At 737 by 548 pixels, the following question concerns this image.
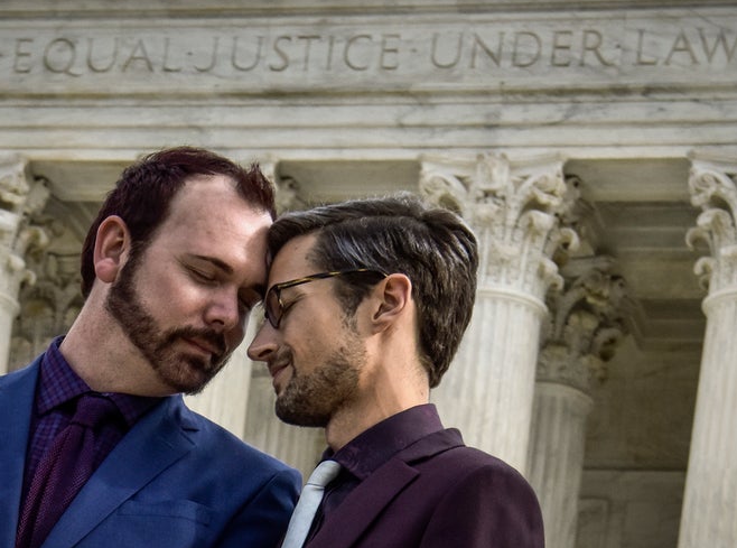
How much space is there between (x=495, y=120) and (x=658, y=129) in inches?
61.0

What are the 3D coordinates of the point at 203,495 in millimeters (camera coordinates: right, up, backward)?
(-398, -534, -4843)

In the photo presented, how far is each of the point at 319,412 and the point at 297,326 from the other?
0.70 feet

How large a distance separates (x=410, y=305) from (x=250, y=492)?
24.6 inches

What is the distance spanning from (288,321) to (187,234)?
35 centimetres

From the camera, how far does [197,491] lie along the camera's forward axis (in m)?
4.84

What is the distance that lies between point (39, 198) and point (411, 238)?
1665 cm

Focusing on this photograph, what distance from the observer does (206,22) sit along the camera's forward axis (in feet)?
66.7

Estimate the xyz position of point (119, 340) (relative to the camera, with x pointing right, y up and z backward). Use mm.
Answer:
(-614, -163, -4955)

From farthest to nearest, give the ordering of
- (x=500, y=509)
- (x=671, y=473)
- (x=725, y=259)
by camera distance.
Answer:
1. (x=671, y=473)
2. (x=725, y=259)
3. (x=500, y=509)

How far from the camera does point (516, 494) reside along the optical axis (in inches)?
167

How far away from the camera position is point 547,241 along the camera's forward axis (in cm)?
1920

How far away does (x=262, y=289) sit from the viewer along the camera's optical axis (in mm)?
5005

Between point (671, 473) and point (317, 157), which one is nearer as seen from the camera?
point (317, 157)

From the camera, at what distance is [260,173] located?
514cm

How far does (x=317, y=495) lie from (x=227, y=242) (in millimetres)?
677

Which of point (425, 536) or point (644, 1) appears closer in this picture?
point (425, 536)

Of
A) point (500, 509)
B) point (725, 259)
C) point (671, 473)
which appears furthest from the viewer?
point (671, 473)

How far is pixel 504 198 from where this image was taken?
1898cm

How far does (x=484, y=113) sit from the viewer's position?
63.0ft

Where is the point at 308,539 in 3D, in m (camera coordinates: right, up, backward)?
(-0.14, -0.60, -4.57)

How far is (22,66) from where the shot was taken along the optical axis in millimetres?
20744

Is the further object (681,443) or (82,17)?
(681,443)
